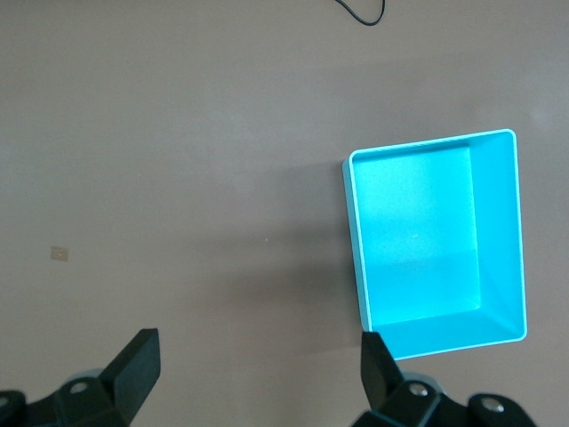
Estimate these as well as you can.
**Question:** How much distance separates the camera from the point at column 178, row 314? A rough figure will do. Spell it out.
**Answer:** twenty-four inches

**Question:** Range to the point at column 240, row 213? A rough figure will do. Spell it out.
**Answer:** twenty-three inches

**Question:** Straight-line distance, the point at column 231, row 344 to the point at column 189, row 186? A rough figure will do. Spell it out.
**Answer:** eleven inches

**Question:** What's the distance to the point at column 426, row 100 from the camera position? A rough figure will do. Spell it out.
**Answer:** twenty-three inches

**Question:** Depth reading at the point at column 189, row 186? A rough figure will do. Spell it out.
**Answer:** twenty-three inches

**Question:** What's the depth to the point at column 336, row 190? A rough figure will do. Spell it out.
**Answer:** twenty-three inches

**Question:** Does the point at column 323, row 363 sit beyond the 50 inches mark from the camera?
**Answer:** no

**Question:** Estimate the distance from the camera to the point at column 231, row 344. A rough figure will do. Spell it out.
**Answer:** twenty-four inches

